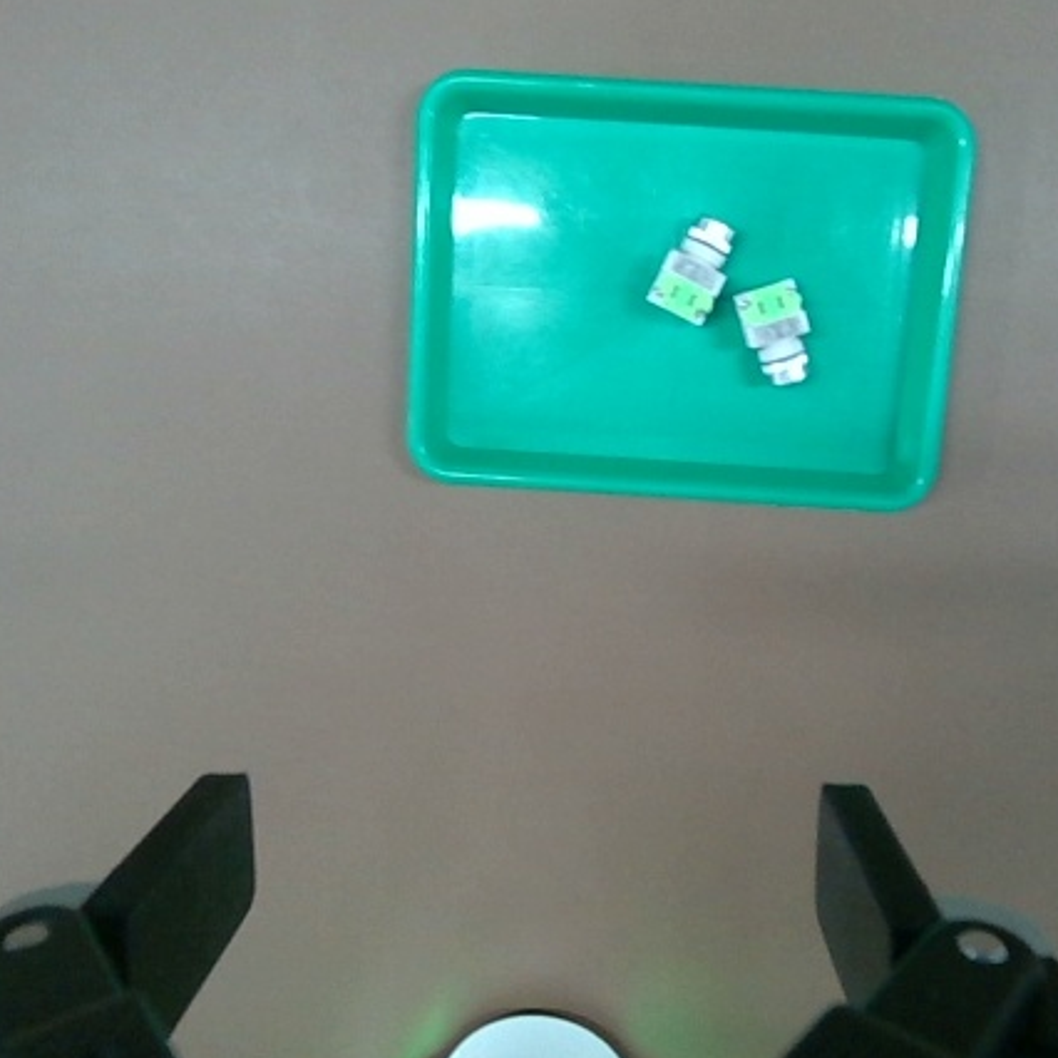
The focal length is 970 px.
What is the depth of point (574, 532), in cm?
64.8
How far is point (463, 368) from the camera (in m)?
0.63
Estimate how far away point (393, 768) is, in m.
0.68
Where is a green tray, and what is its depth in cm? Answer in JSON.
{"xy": [557, 182], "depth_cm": 60.8}
